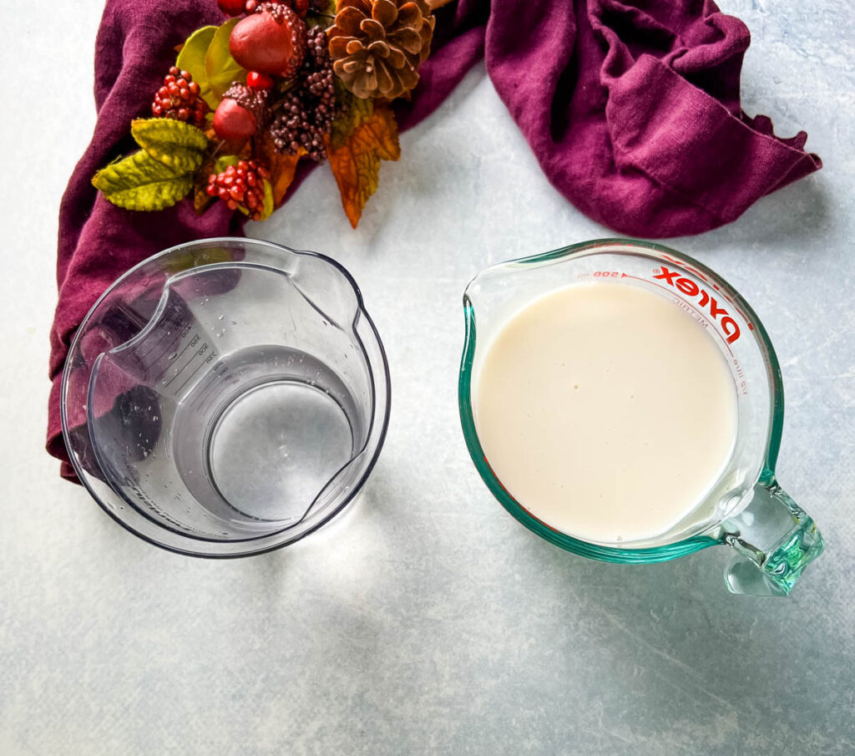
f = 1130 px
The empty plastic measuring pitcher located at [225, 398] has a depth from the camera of 52.8cm.
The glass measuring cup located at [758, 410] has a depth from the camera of 46.7cm.
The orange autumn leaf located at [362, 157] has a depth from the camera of 53.0cm.
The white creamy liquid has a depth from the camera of 46.6cm.
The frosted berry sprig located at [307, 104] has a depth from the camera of 51.6cm.
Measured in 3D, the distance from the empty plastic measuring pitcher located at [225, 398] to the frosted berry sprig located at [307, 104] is 14.0cm.
